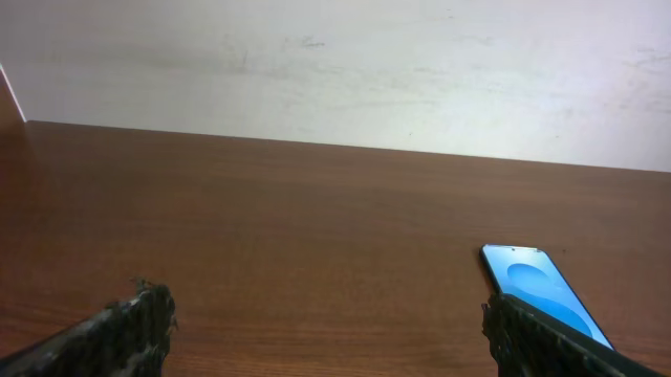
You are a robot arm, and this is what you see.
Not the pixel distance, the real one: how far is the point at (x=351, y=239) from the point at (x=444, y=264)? Around 10.6 centimeters, point to point.
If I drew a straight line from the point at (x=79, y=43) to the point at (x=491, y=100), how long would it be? Straight line: 69.9 centimeters.
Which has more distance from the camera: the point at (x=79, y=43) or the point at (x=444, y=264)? The point at (x=79, y=43) is deeper.
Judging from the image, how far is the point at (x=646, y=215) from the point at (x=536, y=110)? About 22.7 centimeters.
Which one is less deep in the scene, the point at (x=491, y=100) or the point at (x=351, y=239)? The point at (x=351, y=239), it seems.
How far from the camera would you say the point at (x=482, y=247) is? Roughly 39.1 centimeters from the viewpoint.
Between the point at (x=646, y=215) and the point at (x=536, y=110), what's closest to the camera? The point at (x=646, y=215), I think.
